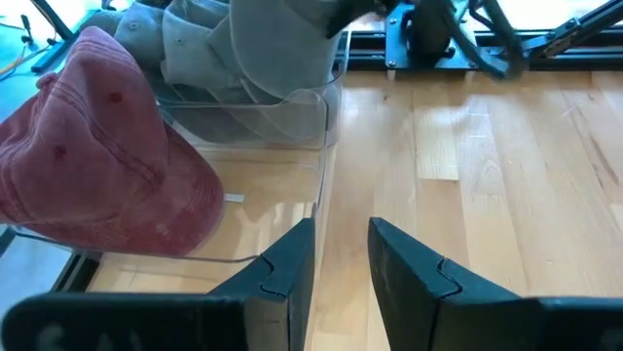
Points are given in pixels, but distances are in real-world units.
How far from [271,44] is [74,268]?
309mm

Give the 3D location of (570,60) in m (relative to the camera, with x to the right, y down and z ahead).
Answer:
(0.345, -0.158, 0.419)

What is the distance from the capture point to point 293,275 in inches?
2.58

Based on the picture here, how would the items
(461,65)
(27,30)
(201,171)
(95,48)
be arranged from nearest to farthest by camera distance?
(95,48), (201,171), (461,65), (27,30)

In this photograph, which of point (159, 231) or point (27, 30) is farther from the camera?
point (27, 30)

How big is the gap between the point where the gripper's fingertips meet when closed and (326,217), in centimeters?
23.8

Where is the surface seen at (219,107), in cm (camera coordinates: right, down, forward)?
(-10.5, -7.8, 34.7)

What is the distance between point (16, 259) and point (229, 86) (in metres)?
0.313

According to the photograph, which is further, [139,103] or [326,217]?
[326,217]

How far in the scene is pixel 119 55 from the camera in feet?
0.832

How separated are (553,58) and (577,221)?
239 millimetres

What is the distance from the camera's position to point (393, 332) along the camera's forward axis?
3.25 inches

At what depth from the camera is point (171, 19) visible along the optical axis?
286 mm

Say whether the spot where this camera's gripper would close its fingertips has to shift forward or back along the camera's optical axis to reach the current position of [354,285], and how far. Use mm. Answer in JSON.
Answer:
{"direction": "forward", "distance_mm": 192}

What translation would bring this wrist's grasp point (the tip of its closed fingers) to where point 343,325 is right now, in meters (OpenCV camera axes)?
(0.016, 0.113, 0.174)

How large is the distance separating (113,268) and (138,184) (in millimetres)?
126

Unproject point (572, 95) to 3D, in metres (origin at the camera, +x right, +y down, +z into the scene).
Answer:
(0.336, -0.108, 0.405)

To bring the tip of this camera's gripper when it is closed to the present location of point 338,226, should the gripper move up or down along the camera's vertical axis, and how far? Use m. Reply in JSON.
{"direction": "down", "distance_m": 0.033}

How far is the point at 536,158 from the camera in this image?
0.357 metres

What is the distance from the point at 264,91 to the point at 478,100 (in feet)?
0.944

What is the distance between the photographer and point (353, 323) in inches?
11.14

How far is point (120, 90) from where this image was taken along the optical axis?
25.3 centimetres

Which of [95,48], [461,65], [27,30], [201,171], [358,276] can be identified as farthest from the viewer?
[27,30]

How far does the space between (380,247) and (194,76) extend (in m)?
0.278

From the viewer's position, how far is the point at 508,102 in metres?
0.409

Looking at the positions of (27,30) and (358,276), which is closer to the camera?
(358,276)

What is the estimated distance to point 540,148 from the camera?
0.364 metres
